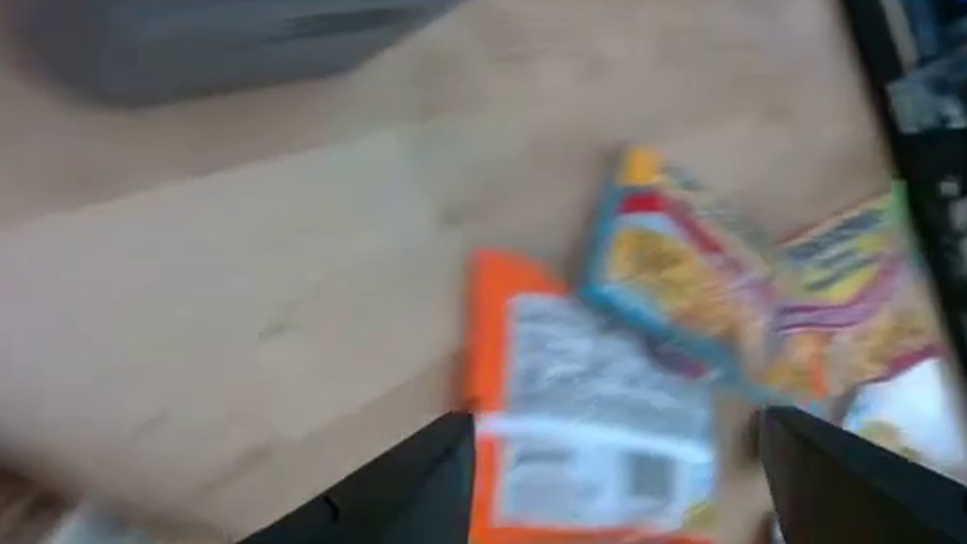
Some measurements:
L/R offset to the grey bin seen at <153, 21> = 4 in to the left
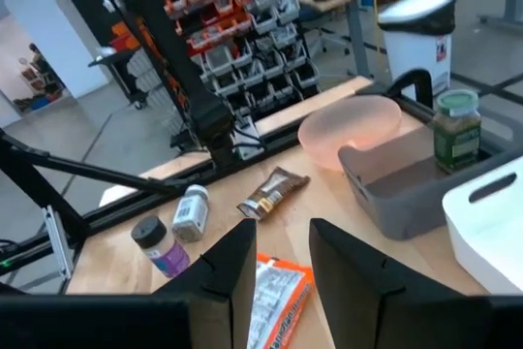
L/R offset to the spice jar seen at <457, 121> = 10 in to the right
